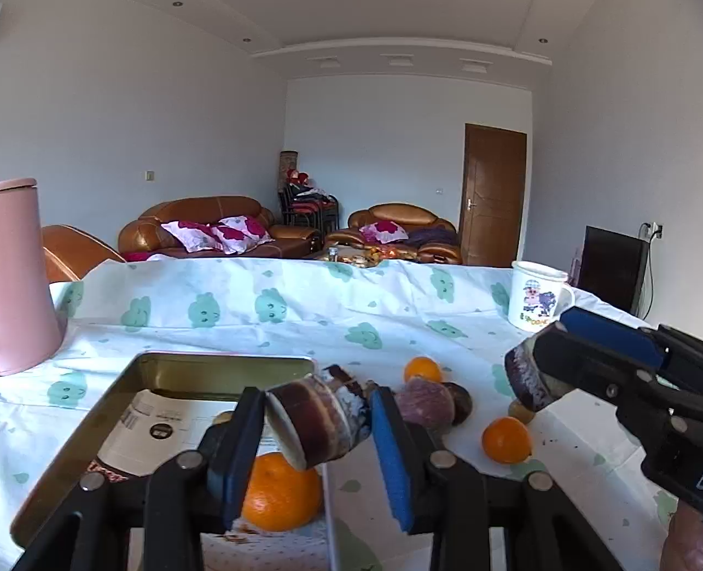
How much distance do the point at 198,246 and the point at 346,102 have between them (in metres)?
3.26

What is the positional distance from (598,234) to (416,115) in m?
3.20

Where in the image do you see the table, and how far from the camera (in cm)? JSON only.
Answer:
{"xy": [272, 321], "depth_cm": 42.9}

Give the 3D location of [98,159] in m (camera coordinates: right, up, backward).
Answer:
(-1.911, 1.034, -1.909)

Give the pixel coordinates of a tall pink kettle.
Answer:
[6,277]

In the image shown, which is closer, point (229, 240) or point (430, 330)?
point (430, 330)

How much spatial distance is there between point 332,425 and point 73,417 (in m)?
0.24

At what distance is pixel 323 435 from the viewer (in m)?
0.10

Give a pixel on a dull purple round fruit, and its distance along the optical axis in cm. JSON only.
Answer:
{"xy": [425, 406], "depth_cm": 21.2}

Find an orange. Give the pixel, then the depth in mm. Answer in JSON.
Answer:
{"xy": [283, 490], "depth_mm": 139}

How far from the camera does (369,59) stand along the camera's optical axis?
362.4 centimetres

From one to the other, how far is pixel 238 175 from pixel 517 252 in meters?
3.75

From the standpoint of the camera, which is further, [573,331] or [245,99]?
[245,99]

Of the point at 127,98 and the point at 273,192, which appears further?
the point at 273,192

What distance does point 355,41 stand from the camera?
126.03 inches

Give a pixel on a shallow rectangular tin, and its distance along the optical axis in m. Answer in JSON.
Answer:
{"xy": [217, 362], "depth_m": 0.246}

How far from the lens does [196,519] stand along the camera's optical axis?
56 millimetres

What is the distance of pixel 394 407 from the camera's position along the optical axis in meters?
0.10

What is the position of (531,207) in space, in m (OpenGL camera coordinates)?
(2.420, 1.077, -3.938)

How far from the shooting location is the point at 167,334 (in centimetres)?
36.4

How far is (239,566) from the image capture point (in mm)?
116

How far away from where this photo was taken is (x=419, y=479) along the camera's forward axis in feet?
0.23

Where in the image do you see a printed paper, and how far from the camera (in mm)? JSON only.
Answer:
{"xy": [162, 430], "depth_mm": 204}
